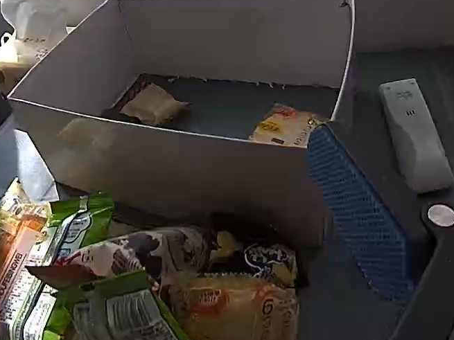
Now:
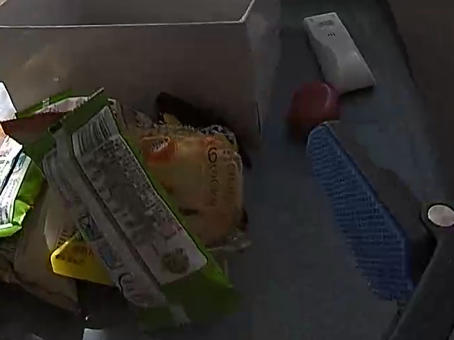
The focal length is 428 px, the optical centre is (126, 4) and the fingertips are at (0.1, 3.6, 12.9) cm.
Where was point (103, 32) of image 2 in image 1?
[151, 135]
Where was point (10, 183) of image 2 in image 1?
[39, 306]
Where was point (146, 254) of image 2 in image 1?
out of view
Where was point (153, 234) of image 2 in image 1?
out of view
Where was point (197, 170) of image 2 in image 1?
[248, 322]
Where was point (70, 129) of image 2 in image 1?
[105, 294]
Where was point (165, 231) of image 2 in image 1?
out of view
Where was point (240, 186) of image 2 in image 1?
[294, 329]
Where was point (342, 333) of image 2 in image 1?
out of view
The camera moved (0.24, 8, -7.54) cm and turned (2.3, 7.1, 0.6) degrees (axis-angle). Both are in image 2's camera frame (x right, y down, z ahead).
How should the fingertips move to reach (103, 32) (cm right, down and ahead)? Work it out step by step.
In image 1: (151, 135)
Lens distortion: small
Corrected for the turn = (151, 135) rotated by (-2.3, -7.1, -0.6) degrees = (99, 154)
Parallax in y = 154 - 32 = 122 px
Pixels from centre = 154 - 4 = 150 px
Depth = (focal length * move down - pixels from centre * move ahead) / parallax = (428 * 8 - 150 * (-7.54)) / 122 = (3424 - (-1131)) / 122 = 4555 / 122 = 37.3 cm
Right of the camera = (x - centre x) * depth / focal length = (103 - 126) * 37.3 / 428 = -2.0 cm
Down from the camera = (y - centre y) * depth / focal length = (32 - 4) * 37.3 / 428 = 2.4 cm
Offset = (right, down, depth) - fingertips = (-2.0, 2.4, 37.3) - (0.1, 3.6, 12.9) = (-2.1, -1.2, 24.4) cm
Between the fingers? no
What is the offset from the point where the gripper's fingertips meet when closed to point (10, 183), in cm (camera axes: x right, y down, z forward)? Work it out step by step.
In image 1: (39, 306)
Lens distortion: too large to triangulate
Estimated depth ~ 28.8 cm
Right of the camera ~ -8.6 cm
Down from the camera ~ 13.3 cm
Offset = (right, down, depth) - fingertips = (-8.6, 13.3, 28.8) - (0.1, 3.6, 12.9) = (-8.7, 9.7, 15.9) cm
Between the fingers? no
